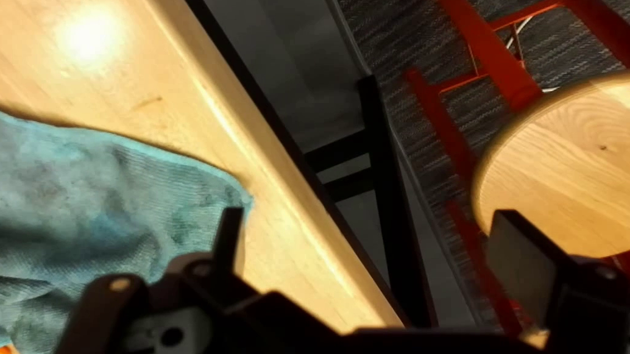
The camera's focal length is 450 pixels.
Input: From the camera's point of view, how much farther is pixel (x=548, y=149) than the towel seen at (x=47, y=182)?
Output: 38.3 centimetres behind.
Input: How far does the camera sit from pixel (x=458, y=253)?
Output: 164.1 centimetres from the camera.
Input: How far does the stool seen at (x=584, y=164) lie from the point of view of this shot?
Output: Somewhere near 64.5 centimetres.
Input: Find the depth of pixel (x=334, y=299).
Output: Its depth is about 32.9 centimetres.
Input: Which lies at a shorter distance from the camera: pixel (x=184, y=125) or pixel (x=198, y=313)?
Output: Pixel (x=198, y=313), by the look of it.
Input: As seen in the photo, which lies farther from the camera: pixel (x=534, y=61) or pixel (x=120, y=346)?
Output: It's pixel (x=534, y=61).
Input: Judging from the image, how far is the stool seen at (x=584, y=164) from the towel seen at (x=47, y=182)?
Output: Best guess: 65.9 centimetres.
